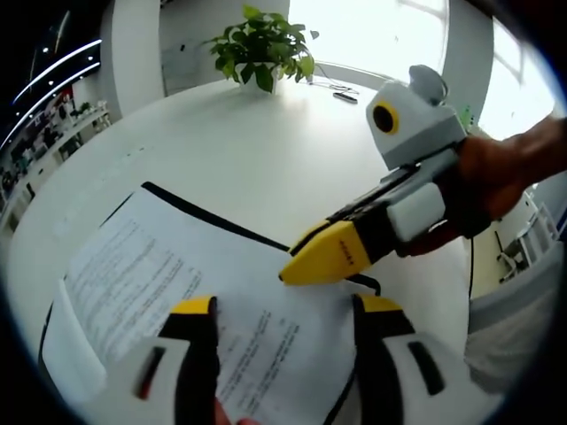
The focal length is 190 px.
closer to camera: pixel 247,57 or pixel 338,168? pixel 338,168
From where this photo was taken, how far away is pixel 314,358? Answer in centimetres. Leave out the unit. 9.2
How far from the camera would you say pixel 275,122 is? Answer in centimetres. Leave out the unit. 36.8
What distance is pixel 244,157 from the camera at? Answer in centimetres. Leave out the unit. 26.3
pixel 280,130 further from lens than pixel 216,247 yep
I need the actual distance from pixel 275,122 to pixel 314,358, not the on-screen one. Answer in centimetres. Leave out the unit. 40.0
